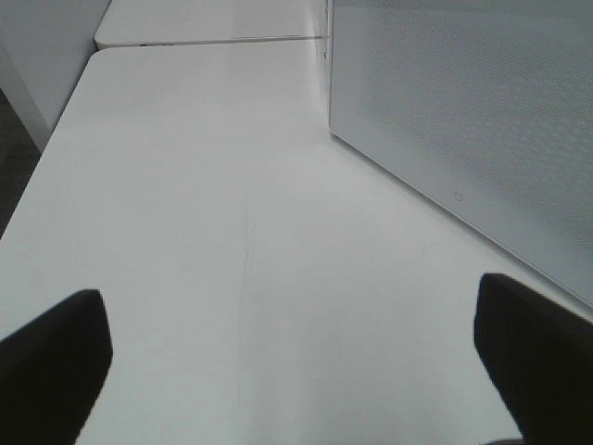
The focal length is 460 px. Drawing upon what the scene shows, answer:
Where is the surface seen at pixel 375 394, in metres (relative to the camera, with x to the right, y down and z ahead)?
(0.062, 0.147, 0.353)

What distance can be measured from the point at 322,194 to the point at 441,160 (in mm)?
127

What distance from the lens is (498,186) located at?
39.9 cm

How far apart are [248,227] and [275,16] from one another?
0.44 m

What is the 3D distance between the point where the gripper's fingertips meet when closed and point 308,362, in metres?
0.27

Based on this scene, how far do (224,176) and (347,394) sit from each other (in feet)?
0.88

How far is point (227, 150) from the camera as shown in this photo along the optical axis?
0.55 m

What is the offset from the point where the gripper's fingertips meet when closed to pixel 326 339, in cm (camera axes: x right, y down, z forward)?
(2.7, 8.3, 26.3)

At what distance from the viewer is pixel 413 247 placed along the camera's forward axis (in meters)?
0.44

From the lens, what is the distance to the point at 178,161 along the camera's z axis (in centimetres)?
53.6

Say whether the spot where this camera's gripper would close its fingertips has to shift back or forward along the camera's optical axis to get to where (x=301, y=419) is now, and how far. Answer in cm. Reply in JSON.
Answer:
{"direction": "forward", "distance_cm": 22.2}

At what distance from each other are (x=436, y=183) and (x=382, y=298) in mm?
133

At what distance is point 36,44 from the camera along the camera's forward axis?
556mm

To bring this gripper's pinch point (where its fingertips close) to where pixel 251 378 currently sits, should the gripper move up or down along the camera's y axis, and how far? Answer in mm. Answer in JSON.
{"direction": "down", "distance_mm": 108}

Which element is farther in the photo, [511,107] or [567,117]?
[511,107]

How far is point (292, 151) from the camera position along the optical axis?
540 millimetres

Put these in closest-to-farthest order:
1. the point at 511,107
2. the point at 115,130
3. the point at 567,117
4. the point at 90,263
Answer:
1. the point at 567,117
2. the point at 511,107
3. the point at 90,263
4. the point at 115,130

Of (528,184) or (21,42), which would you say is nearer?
(528,184)

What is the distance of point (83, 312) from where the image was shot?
10.7 cm

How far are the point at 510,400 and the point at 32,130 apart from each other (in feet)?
2.04

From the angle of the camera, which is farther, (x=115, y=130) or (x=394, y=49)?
(x=115, y=130)

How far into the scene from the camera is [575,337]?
0.09m

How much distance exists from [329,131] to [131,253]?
0.882 feet

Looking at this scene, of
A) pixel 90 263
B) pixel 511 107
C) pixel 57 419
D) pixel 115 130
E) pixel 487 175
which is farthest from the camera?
pixel 115 130

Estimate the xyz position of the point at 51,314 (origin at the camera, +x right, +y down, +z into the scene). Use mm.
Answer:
(-54, 25, 102)

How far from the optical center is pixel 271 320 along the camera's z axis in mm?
398

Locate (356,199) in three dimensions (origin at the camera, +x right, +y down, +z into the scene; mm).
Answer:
(65, -3, 486)
